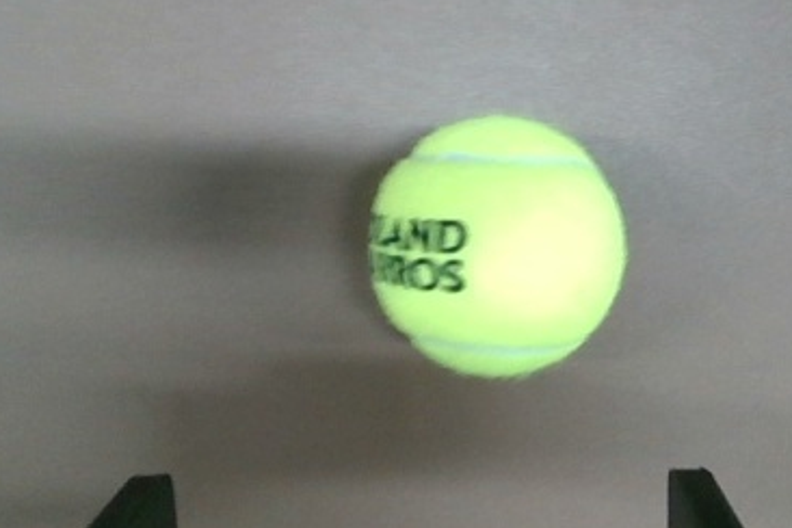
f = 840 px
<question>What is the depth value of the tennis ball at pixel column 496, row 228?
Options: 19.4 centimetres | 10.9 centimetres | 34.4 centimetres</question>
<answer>19.4 centimetres</answer>
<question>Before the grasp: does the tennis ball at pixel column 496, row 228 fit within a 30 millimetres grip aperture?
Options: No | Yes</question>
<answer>No</answer>
